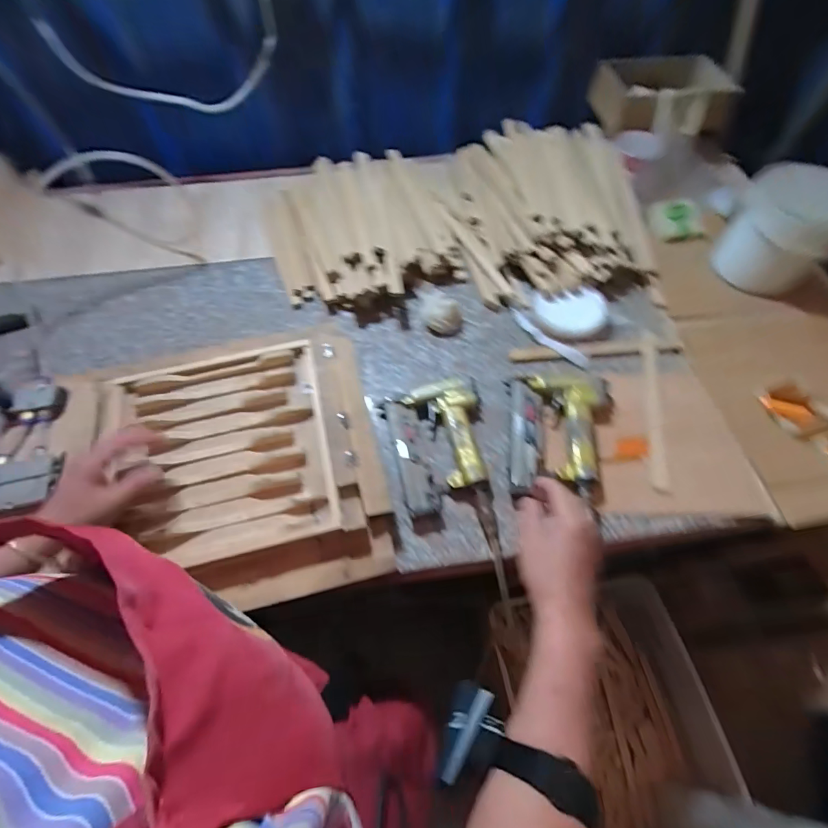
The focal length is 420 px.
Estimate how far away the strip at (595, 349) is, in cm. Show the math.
Edge pixels: (508, 355), (680, 344)
True size ≈ 28.1 cm
Size in the image = √((680 - 508)² + (355 - 344)²) = 172 px
Distance from the camera = focal length · true size / size in the image = 420 · 28.1 / 172 = 68.6 cm
